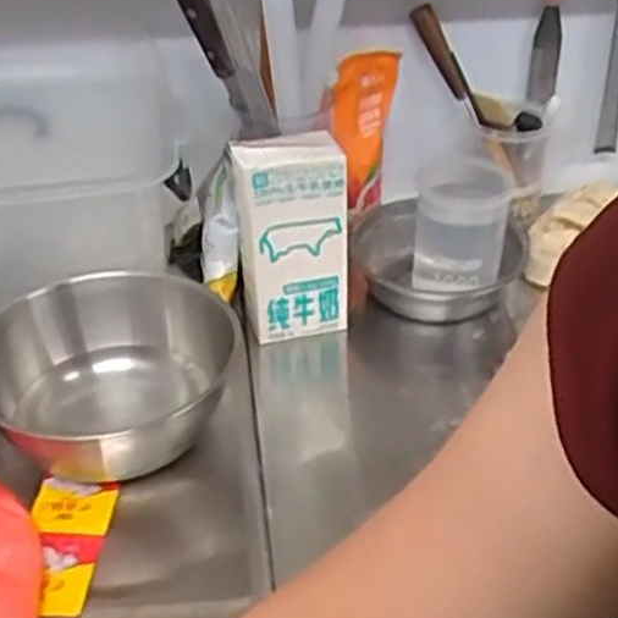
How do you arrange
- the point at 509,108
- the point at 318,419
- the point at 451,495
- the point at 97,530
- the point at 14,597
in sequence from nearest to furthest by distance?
1. the point at 451,495
2. the point at 14,597
3. the point at 97,530
4. the point at 318,419
5. the point at 509,108

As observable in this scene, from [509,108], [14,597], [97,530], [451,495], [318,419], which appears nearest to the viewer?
[451,495]

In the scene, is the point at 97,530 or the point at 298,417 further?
the point at 298,417

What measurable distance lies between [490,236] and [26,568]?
0.522m

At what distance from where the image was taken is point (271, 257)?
87.6 cm

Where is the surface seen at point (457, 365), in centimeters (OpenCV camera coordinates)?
(15.3, 5.9, 96.6)

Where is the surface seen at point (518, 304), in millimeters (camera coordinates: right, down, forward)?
(222, -5, 987)

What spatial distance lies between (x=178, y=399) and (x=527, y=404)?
1.810ft

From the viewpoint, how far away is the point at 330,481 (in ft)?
2.747

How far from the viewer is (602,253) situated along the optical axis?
0.271 metres

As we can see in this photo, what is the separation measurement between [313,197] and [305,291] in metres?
0.105

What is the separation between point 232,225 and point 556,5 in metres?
0.423

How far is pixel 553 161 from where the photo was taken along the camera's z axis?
43.35 inches

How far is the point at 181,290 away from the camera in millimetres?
836

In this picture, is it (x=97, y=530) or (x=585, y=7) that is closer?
(x=97, y=530)

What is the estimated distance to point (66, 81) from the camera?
97.8 centimetres

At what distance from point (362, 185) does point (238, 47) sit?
28.1cm

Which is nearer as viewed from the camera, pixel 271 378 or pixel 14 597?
pixel 14 597

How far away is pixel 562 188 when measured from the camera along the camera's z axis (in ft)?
3.728

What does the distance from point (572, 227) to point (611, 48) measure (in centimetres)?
19.8

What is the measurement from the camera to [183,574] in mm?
809

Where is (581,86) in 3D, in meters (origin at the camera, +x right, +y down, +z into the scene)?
(0.303, -0.247, 1.028)

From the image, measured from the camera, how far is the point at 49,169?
1.059 metres
